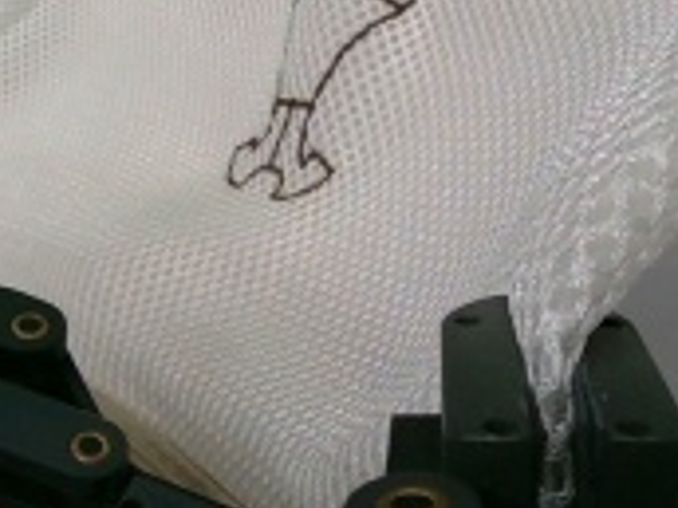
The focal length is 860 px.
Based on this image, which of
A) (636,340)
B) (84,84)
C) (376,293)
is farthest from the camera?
(84,84)

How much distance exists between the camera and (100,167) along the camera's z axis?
280 mm

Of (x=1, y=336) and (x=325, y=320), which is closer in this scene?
(x=1, y=336)

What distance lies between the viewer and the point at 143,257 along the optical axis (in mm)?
238

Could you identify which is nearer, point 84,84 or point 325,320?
point 325,320

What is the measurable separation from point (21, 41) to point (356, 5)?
0.133 m

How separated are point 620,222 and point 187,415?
13.2cm

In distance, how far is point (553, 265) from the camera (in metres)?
0.108

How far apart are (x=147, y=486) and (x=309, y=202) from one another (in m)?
0.132

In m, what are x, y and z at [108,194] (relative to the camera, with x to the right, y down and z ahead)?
(-0.067, -0.017, 0.269)

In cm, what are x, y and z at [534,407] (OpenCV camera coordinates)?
(2.1, 1.6, 8.8)

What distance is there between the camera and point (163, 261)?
23.5 centimetres

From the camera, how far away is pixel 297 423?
19.4 cm

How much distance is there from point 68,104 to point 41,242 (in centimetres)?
6.0

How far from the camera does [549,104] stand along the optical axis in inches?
8.66

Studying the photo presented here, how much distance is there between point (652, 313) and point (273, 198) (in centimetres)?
10.8

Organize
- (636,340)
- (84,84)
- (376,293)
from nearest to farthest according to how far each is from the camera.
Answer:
(636,340)
(376,293)
(84,84)

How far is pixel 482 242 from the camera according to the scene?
0.674ft

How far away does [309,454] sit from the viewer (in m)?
0.187

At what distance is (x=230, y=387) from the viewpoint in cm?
20.6

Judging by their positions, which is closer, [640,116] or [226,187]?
[640,116]

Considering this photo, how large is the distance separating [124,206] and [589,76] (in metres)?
0.137

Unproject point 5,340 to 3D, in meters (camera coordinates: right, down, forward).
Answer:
(-0.044, 0.012, 0.120)
